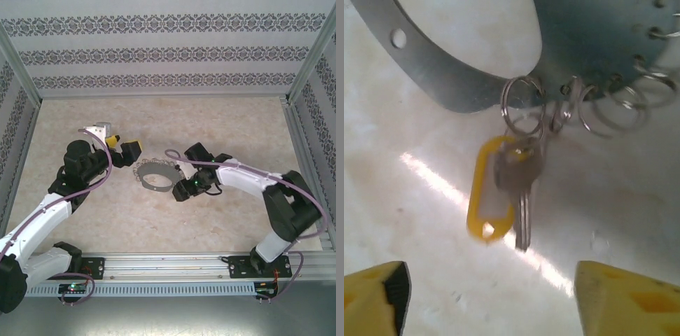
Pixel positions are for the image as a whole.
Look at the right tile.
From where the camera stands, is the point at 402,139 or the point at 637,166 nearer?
the point at 637,166

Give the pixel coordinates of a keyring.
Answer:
(571, 102)

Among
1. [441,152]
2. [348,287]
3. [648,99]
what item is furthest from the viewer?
[441,152]

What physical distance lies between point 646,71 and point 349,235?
0.174 m

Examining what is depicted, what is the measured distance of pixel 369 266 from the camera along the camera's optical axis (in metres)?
0.157

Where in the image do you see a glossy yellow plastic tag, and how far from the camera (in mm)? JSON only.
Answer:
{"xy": [489, 203], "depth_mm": 128}

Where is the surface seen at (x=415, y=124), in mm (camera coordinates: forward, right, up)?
(134, -48, 21)

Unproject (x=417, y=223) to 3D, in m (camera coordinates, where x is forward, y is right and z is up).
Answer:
(0.143, -0.050, -0.030)

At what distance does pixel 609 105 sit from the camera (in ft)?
0.361

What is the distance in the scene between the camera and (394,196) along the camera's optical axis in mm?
144

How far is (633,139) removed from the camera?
11.0 centimetres

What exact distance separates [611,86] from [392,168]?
0.111m

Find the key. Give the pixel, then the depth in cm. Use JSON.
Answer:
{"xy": [523, 213], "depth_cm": 12.4}

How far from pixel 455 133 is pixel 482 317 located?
0.313 ft

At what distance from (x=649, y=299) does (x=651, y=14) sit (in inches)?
3.72

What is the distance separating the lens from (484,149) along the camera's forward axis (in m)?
0.124

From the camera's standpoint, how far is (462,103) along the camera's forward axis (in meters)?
0.126

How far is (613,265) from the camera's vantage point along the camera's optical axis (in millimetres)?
119

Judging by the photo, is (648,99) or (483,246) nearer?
(648,99)

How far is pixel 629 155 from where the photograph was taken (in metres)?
0.111
